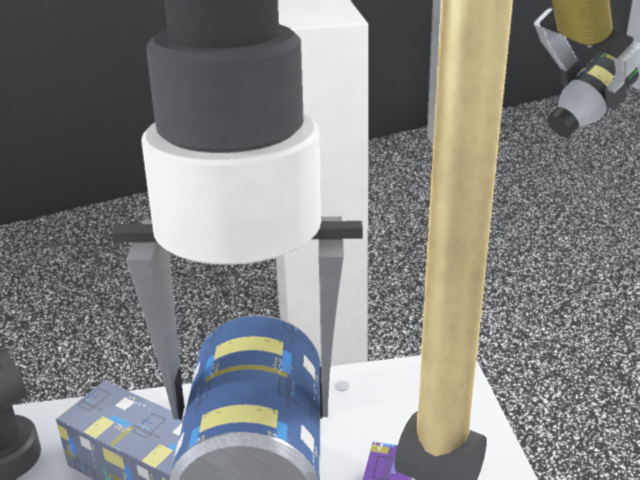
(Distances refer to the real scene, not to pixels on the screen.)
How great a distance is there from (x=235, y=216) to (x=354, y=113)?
1.549 meters

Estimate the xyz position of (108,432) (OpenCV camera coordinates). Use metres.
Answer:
(-0.220, 0.200, 0.835)

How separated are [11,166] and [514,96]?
2306mm

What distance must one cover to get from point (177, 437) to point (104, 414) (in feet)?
0.300

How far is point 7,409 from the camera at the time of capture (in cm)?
85.8

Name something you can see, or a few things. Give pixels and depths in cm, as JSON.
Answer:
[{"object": "bottle", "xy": [586, 96], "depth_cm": 79.4}]

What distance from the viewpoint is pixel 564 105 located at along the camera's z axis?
0.805 meters

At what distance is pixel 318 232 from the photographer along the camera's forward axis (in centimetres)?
38.0

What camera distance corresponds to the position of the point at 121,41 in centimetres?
290.1

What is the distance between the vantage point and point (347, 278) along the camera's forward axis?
208.2 cm

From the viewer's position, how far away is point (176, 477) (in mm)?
385

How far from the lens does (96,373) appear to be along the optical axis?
7.374ft

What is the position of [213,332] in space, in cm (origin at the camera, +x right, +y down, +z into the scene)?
(-6.2, 5.4, 46.9)

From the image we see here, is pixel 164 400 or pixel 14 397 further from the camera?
pixel 164 400

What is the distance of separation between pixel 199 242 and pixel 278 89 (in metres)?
0.073

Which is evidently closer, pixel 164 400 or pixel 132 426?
pixel 132 426

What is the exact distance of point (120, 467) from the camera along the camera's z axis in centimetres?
82.7

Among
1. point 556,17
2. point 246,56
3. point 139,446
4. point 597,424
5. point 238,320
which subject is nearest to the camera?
point 246,56
